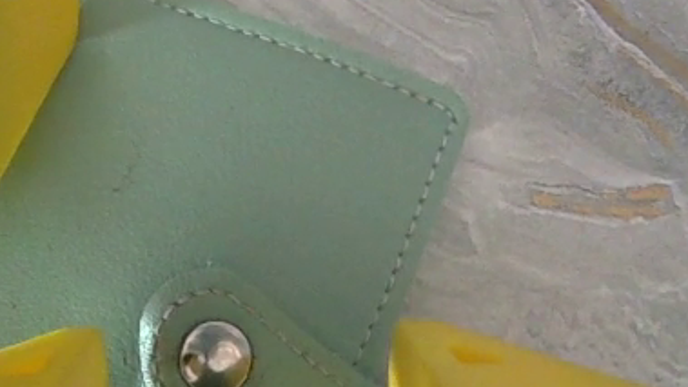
<question>Which side should I shove the silver snap from, left or right, so it slides out of the frame across the more distant side edge?</question>
<answer>left</answer>
<question>If you stood opposite the camera facing the lens, which side is the sage-green card holder at [226, 166] on, left or right?</question>
<answer>right</answer>
